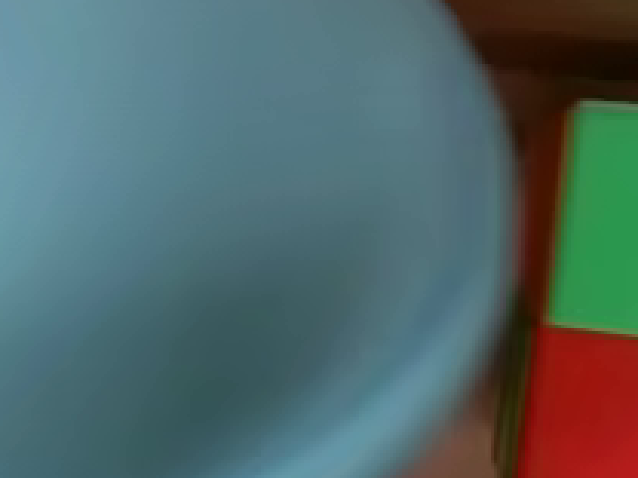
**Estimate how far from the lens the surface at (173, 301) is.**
It's 6.5 centimeters away.

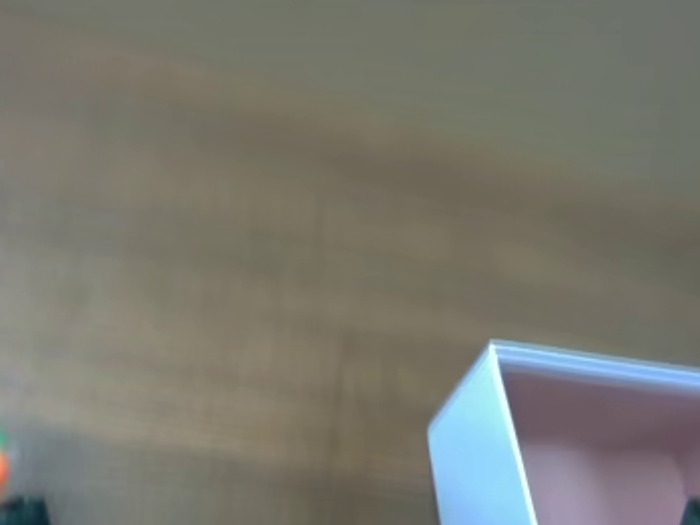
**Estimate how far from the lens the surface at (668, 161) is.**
It's 66.9 centimeters away.

